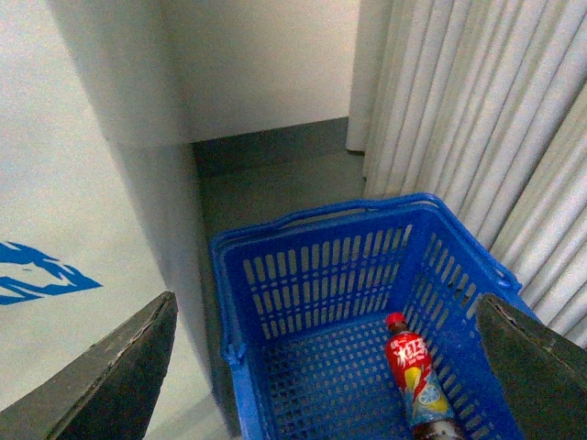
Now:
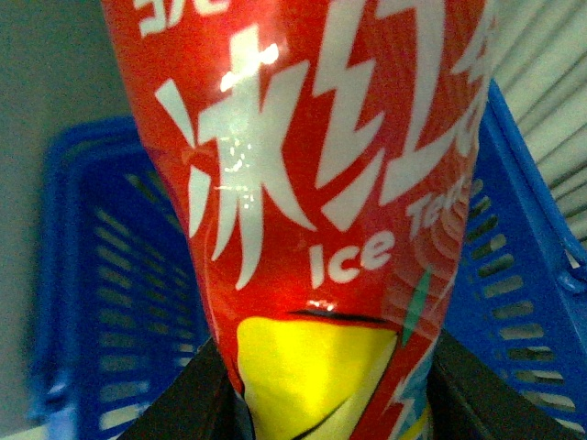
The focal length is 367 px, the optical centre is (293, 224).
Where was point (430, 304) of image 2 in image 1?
moved
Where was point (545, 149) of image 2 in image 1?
[479, 227]
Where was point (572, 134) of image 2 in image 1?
[489, 216]
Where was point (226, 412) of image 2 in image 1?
on the gripper
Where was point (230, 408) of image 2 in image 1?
on the gripper
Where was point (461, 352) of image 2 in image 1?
on the gripper
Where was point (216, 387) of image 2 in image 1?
on the gripper
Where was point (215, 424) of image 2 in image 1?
on the gripper
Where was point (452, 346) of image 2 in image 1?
on the gripper
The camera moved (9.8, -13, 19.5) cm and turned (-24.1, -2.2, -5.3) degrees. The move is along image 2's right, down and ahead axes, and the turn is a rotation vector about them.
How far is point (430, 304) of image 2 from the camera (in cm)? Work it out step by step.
In image 1: it moved, so can't triangulate
Depth ≈ 6.5 cm
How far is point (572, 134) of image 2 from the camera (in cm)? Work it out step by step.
In image 1: (489, 216)
Lens distortion: small
Without the rotation = (489, 216) rotated by (24.1, 2.2, 5.3) degrees = (535, 71)
Shift in y = 71 - 134 = -63 px
Pixels from centre = 71 - 224 = -153 px
Depth = (focal length · move down - pixels from centre · move ahead) / shift = (367 · (-13) - (-153) · 19.5) / (-63) = (-4771 - (-2983.5)) / (-63) = -1787.5 / (-63) = 28.4 cm
